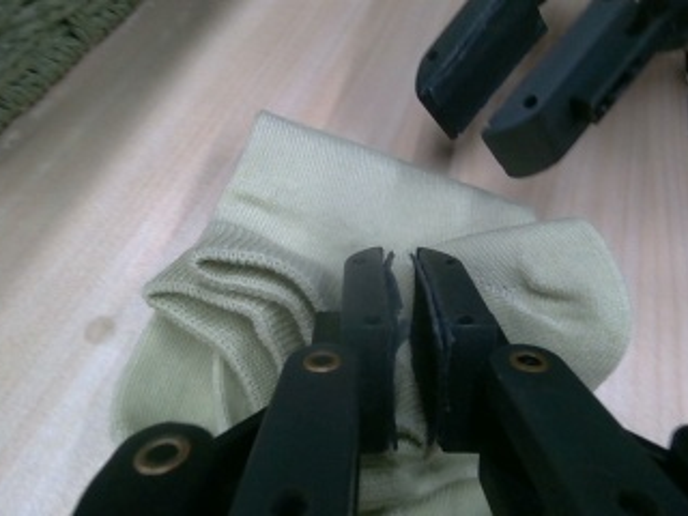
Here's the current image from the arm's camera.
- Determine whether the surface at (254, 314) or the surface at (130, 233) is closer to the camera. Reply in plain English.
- Looking at the surface at (254, 314) and the surface at (130, 233), what sits nearer the lens is the surface at (254, 314).
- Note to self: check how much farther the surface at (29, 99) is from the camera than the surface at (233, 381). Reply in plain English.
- In this image, the surface at (29, 99) is behind the surface at (233, 381) by roughly 3.6 centimeters.
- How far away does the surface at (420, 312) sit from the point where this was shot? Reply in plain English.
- In this image, the depth of the surface at (420, 312) is roughly 9.0 centimeters.
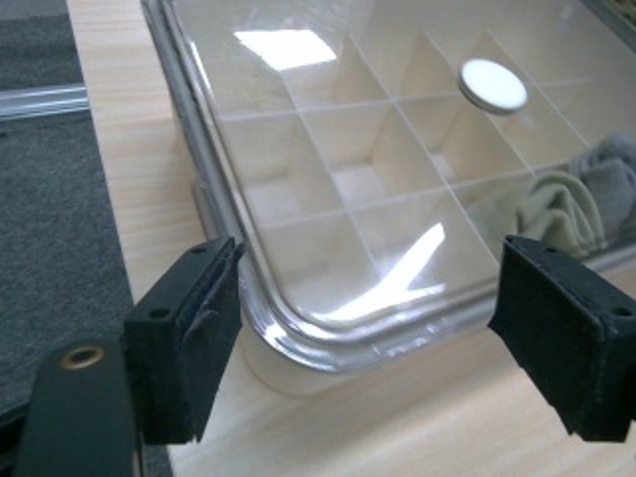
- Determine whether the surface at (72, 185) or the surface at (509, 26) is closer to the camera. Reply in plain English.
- Looking at the surface at (72, 185) and the surface at (509, 26), what sits nearer the lens is the surface at (509, 26).
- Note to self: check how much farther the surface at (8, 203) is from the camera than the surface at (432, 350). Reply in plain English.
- In this image, the surface at (8, 203) is behind the surface at (432, 350) by roughly 68.0 centimeters.
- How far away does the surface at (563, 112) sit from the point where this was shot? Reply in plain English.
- In this image, the depth of the surface at (563, 112) is roughly 32.6 centimeters.
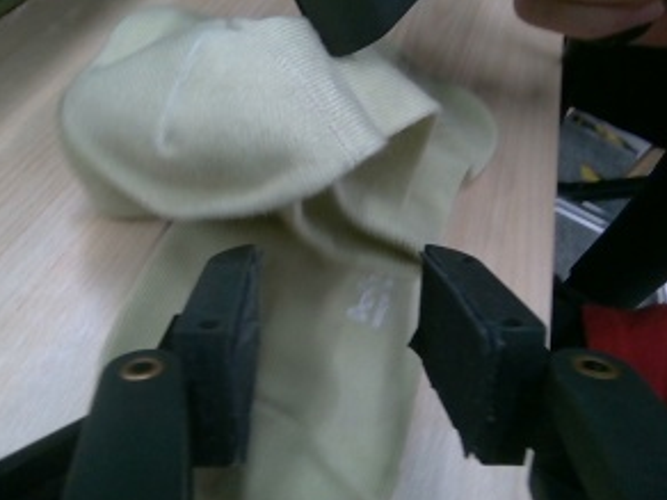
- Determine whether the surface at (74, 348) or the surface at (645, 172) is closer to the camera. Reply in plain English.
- Looking at the surface at (74, 348) and the surface at (645, 172), what sits nearer the lens is the surface at (74, 348).
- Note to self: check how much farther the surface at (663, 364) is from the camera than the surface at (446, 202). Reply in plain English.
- In this image, the surface at (663, 364) is behind the surface at (446, 202) by roughly 6.6 centimeters.
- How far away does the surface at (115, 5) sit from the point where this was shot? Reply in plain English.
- In this image, the depth of the surface at (115, 5) is roughly 16.8 centimeters.
